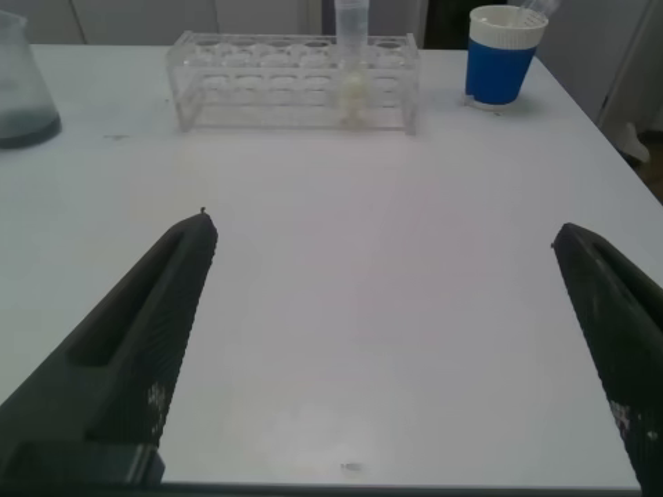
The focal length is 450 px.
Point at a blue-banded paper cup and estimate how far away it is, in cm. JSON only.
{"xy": [503, 43], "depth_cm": 44.3}
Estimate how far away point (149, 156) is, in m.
0.418
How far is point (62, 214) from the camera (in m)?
0.355
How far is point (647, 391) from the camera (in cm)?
8.1
